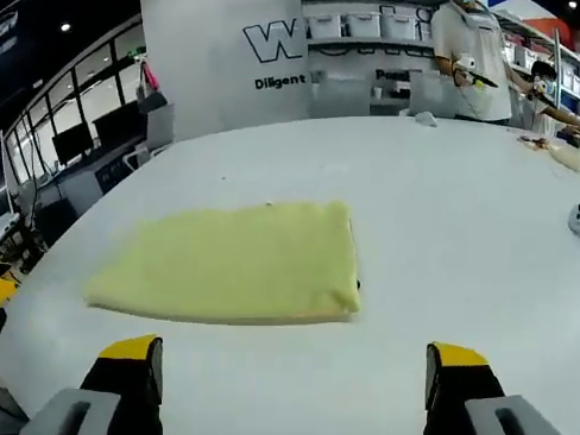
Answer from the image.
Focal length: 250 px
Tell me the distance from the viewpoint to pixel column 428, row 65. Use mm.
Approx. 2138 mm
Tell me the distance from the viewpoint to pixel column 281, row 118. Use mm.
Approx. 2609 mm
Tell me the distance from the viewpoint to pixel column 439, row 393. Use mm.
Approx. 59 mm
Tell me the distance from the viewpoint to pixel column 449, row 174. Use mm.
Approx. 442 mm
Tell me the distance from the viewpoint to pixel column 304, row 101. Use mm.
Approx. 2507 mm
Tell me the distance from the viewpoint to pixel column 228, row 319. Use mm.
Approx. 231 mm
